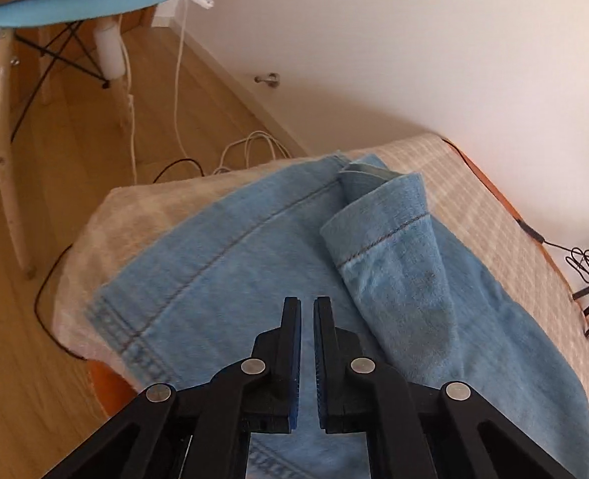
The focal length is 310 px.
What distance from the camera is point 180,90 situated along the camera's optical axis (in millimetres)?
830

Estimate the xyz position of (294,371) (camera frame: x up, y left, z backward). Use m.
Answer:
(-0.035, 0.000, -0.077)

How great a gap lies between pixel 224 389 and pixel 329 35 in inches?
32.46

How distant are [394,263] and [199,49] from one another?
1218 mm

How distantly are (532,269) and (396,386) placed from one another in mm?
460

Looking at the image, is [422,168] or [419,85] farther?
[419,85]

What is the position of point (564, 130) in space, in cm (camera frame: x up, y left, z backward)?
(20.6, -52.3, -39.5)

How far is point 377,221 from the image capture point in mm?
181

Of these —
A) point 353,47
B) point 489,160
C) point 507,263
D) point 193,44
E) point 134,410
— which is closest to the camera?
point 134,410

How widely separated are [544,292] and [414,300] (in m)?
0.366

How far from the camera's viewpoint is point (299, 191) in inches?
8.43

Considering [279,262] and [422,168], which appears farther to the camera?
[422,168]

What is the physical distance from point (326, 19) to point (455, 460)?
2.832 ft

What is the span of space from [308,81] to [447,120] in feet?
1.295

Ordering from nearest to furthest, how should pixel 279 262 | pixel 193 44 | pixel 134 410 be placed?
pixel 134 410, pixel 279 262, pixel 193 44

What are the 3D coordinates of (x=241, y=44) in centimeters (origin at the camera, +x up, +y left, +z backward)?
(64.8, 18.7, -87.0)

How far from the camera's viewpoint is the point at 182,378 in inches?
4.67

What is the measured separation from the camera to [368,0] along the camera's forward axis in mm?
553

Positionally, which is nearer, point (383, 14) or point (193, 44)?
point (383, 14)

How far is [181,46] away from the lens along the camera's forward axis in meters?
0.924

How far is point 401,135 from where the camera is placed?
651mm

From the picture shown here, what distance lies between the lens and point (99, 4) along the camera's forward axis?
19.5cm

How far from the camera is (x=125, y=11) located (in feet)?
0.746
